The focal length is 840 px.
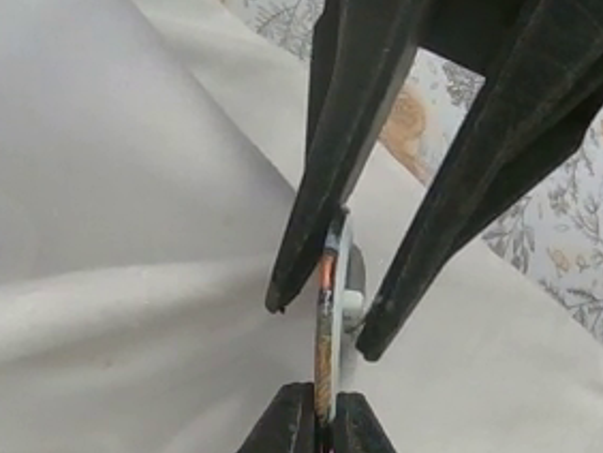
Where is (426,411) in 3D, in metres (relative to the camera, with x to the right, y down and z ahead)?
(0.059, 0.087, 0.388)

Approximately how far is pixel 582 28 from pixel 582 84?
0.035 metres

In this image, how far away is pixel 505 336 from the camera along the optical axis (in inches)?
17.00

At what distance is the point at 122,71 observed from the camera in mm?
228

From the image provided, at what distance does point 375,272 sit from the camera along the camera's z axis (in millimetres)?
400

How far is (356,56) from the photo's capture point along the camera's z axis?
0.140 metres

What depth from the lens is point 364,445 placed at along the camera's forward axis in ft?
0.358

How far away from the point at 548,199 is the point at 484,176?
38.5 centimetres

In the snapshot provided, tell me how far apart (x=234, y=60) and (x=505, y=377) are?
0.206 metres

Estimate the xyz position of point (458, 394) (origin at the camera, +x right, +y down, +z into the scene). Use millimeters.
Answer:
(77, 82, 403)

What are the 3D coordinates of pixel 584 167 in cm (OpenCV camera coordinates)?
(18.3, -3.7, 53.9)

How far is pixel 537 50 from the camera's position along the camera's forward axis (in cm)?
13.4

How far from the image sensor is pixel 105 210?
8.96 inches

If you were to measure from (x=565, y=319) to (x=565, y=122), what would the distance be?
1.004 ft

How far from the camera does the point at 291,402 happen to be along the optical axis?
13.1 cm

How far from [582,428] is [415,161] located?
170 millimetres

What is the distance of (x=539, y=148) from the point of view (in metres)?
0.175
